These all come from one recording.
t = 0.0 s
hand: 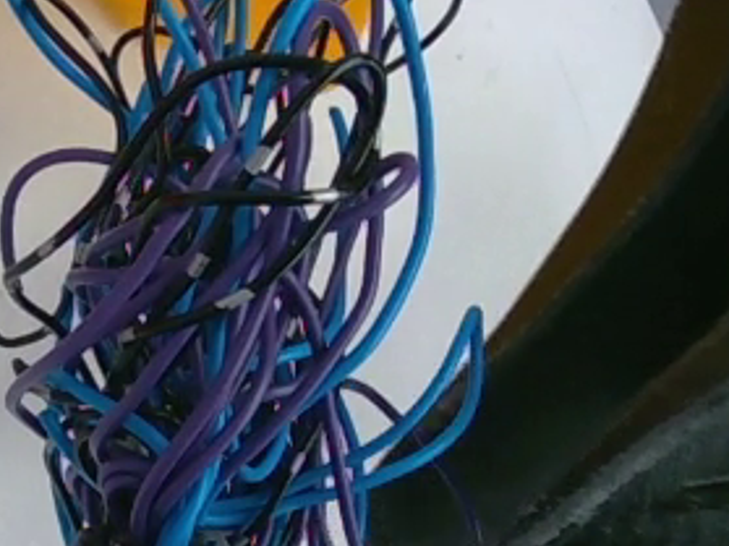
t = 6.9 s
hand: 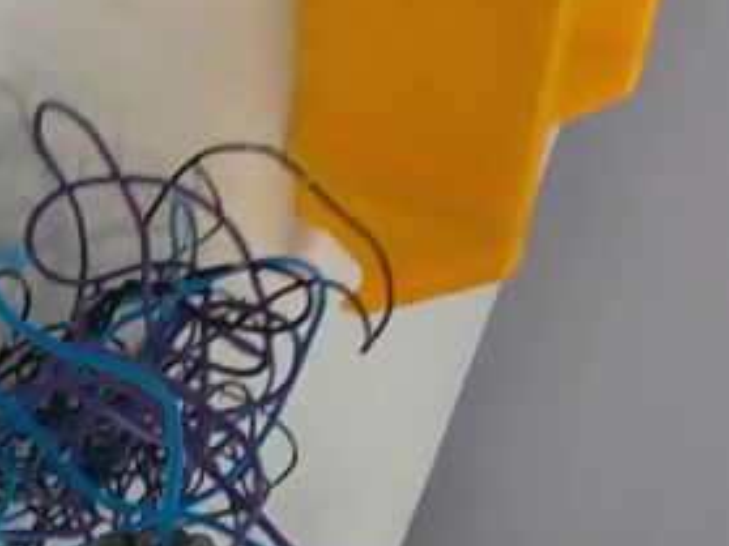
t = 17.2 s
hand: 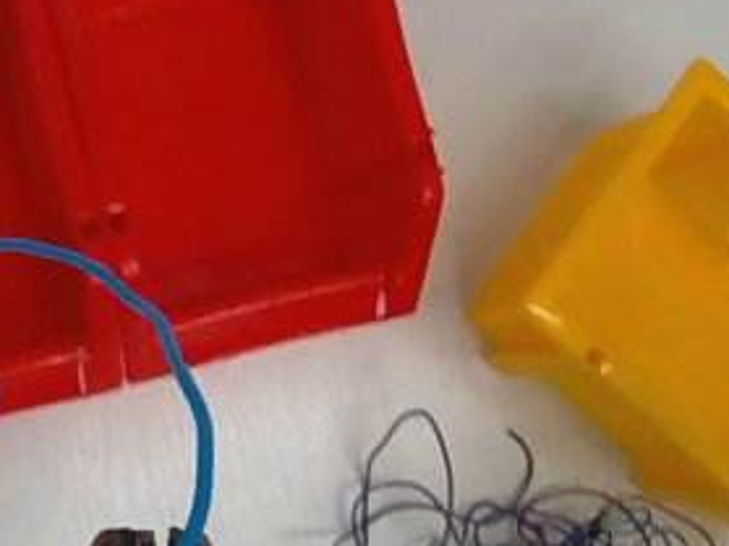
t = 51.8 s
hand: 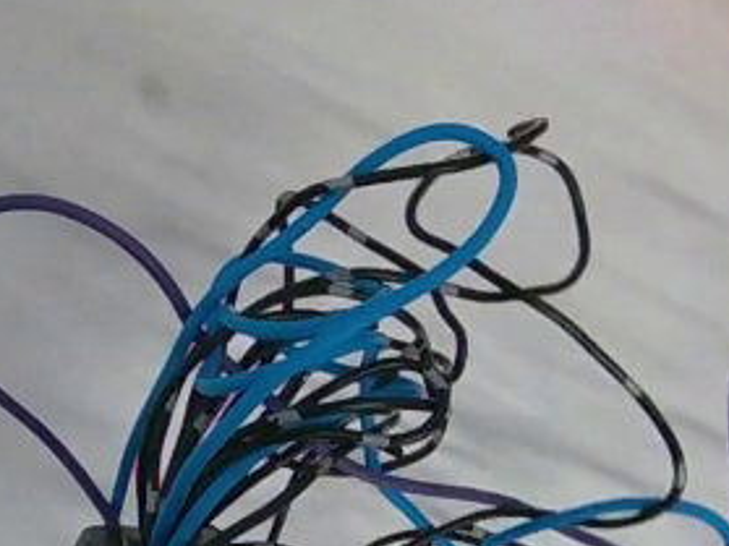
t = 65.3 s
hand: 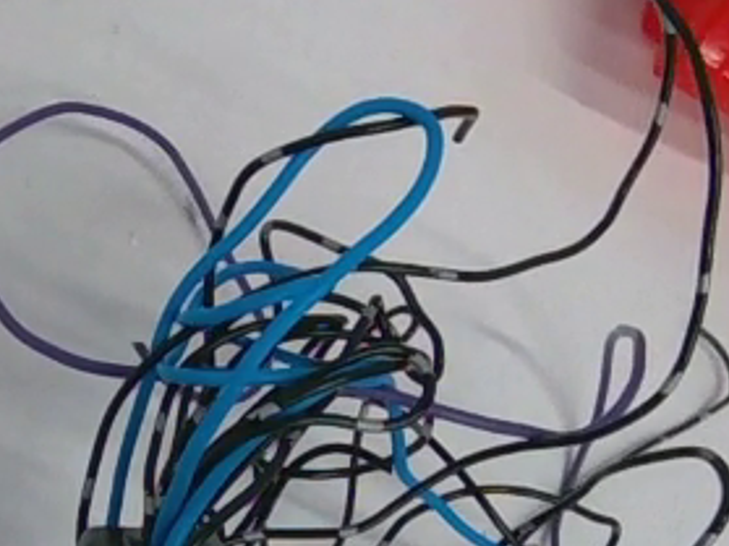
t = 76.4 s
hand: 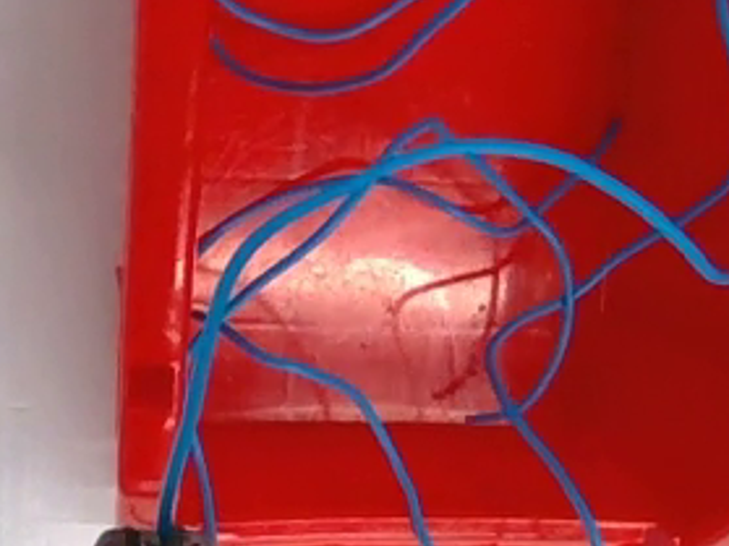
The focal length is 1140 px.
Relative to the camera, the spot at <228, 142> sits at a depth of 240 mm.
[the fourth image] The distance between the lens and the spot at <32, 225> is 188 mm.
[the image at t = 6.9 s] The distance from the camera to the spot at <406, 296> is 379 mm.
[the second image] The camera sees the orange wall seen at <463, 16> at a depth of 313 mm.
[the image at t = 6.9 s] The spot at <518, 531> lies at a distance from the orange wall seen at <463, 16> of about 519 mm.
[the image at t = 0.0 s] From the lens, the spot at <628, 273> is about 177 mm away.
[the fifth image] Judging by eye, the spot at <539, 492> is 248 mm from the camera.
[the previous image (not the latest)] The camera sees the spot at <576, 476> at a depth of 253 mm.
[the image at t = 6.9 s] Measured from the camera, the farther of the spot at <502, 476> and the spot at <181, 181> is the spot at <502, 476>.
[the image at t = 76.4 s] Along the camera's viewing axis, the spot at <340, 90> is 245 mm out.
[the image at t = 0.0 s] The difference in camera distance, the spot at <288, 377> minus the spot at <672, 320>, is -36 mm.
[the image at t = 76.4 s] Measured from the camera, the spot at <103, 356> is 246 mm away.
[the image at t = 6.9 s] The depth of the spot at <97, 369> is 238 mm.
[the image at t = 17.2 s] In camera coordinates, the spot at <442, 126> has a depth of 505 mm.
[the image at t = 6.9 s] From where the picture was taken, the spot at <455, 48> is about 320 mm away.
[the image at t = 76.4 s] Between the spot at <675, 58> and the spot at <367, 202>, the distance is 65 mm.
